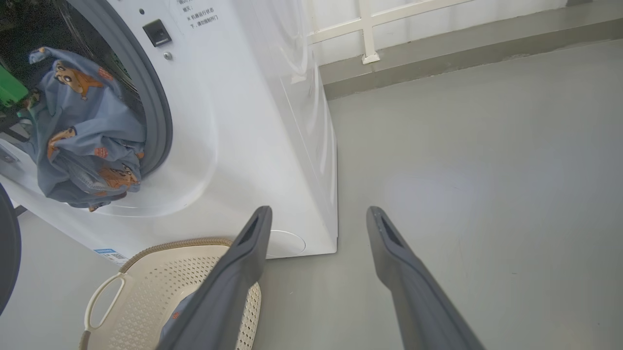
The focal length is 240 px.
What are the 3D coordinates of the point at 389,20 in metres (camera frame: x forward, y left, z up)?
(0.912, -0.294, 0.591)

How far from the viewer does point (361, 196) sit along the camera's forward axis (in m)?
0.582

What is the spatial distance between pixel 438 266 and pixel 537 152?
37.2cm

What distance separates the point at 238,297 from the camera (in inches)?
2.57

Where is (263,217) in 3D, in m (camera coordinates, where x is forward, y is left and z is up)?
(0.092, 0.018, -0.016)

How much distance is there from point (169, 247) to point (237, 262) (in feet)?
1.593

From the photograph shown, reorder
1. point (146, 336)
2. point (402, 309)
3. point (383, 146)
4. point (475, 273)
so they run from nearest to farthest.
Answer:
1. point (402, 309)
2. point (475, 273)
3. point (146, 336)
4. point (383, 146)

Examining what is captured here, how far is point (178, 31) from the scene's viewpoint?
223 mm

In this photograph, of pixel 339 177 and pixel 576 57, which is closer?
pixel 339 177

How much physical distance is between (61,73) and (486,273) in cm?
63.8

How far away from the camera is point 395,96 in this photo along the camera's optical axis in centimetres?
88.2

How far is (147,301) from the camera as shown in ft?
1.551

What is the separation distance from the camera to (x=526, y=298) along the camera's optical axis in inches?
13.67

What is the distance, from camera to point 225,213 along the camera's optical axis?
398 mm

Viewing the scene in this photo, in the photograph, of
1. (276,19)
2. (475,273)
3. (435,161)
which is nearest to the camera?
(276,19)

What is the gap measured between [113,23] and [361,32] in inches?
36.48

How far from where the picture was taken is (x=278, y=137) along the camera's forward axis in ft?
0.934

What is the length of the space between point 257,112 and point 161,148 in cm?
16.6

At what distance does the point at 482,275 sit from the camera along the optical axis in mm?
388

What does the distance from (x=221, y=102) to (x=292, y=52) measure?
0.156 m

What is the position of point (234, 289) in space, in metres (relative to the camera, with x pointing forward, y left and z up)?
(0.064, 0.021, -0.031)

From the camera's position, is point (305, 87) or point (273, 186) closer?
point (273, 186)

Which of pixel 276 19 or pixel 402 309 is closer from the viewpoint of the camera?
pixel 402 309
